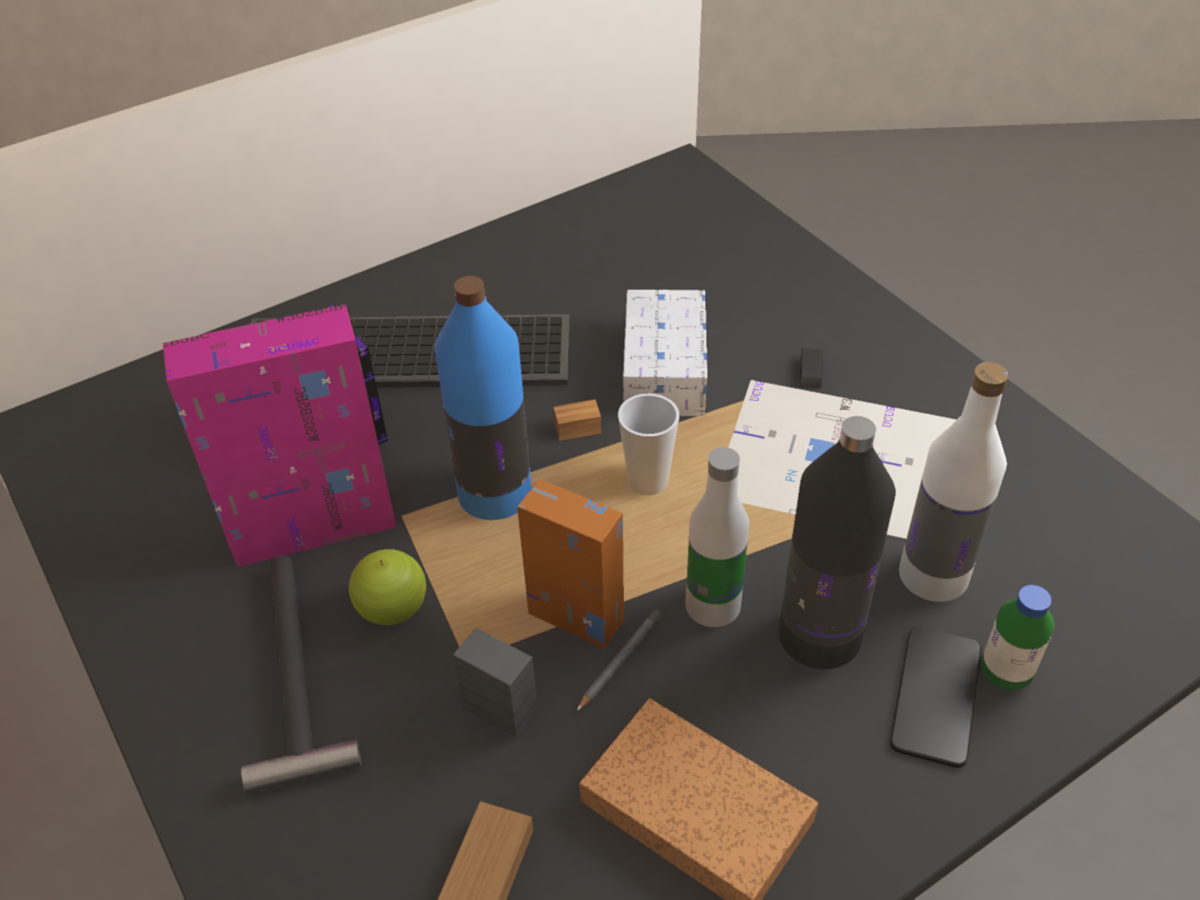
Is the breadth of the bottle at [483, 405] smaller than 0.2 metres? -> yes
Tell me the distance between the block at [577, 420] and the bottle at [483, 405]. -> 0.22 metres
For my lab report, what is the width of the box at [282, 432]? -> 0.18 metres
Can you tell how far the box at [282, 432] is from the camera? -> 1.25 metres
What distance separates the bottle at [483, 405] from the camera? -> 1.27 metres
